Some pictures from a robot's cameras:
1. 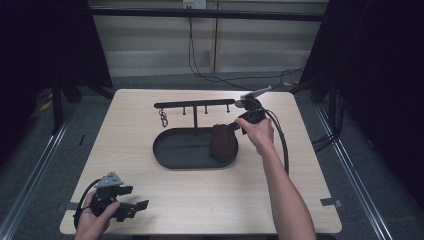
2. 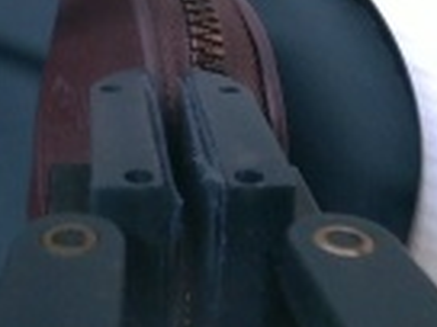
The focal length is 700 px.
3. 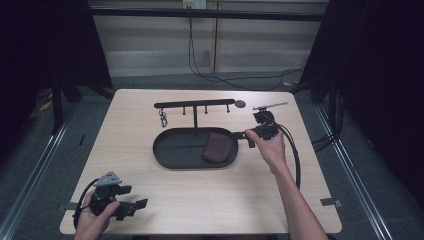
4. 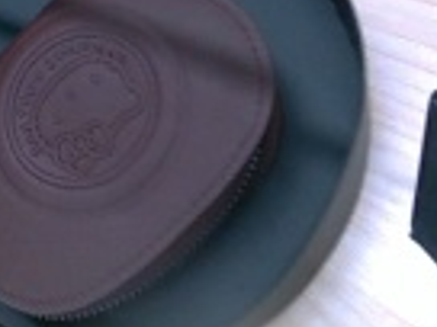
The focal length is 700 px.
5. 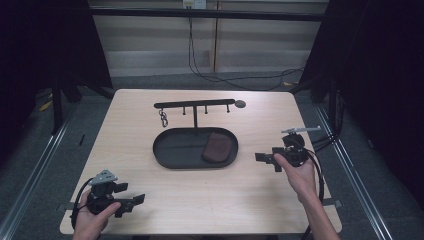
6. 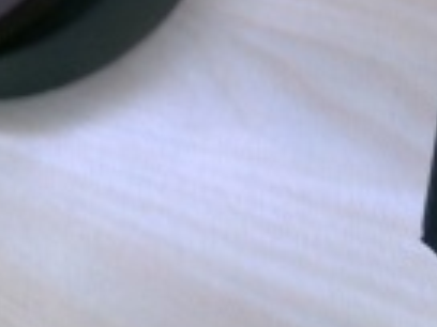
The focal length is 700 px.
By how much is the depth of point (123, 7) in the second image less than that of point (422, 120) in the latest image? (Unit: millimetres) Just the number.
59
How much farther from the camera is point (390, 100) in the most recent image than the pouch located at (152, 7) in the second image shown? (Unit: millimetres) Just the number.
64
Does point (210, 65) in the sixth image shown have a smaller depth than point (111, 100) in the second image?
No.
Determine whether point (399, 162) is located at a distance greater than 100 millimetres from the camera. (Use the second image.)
Yes.
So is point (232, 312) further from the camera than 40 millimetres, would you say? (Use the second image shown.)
Yes.
